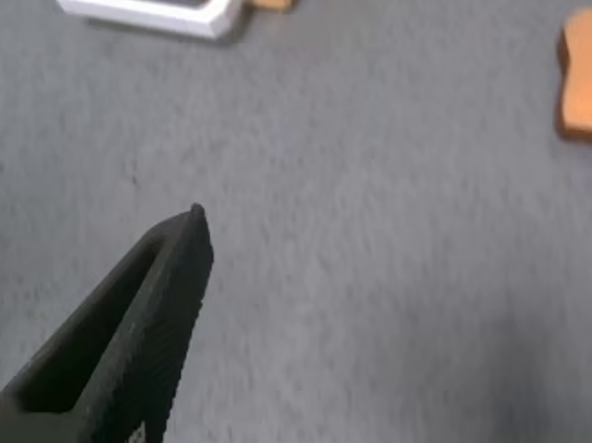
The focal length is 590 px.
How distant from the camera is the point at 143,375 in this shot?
9.0cm

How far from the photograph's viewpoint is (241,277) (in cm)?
39.9

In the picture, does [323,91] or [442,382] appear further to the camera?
[323,91]

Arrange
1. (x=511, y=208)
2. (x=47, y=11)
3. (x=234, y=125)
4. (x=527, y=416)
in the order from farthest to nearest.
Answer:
(x=47, y=11)
(x=234, y=125)
(x=511, y=208)
(x=527, y=416)

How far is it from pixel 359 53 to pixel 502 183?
15.9 cm

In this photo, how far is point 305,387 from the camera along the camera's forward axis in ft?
1.17

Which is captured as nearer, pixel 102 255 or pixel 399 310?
pixel 399 310

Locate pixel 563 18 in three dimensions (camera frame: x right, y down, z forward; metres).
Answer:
(0.214, -0.163, 0.455)

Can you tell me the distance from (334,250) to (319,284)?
1.03 inches

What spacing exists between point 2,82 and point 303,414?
1.224ft

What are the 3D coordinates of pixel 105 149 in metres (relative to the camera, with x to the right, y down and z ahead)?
(-0.141, -0.054, 0.469)

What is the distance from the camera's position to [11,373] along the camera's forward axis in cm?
39.7

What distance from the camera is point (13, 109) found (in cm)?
50.4

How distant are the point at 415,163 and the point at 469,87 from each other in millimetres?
79

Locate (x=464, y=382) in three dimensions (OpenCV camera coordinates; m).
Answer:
(0.102, 0.097, 0.340)

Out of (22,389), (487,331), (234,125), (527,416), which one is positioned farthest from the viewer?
(234,125)

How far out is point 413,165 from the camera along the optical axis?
416 millimetres

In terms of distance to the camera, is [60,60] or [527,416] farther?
[60,60]

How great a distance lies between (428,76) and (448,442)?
0.886 ft

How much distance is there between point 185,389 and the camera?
37.0 centimetres

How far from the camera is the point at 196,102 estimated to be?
0.48 m

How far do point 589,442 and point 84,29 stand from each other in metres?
0.50

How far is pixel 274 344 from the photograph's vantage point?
1.224 ft
